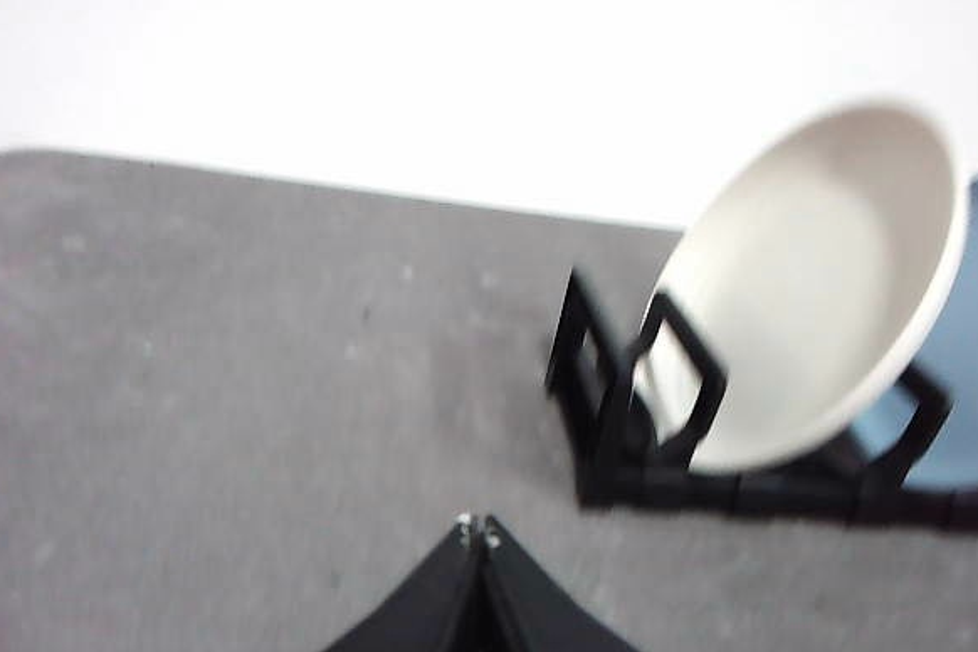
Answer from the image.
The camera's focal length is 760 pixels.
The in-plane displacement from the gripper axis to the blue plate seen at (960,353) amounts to 27.7 centimetres right and 6.4 centimetres down.
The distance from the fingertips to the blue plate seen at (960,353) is 41.7 centimetres.
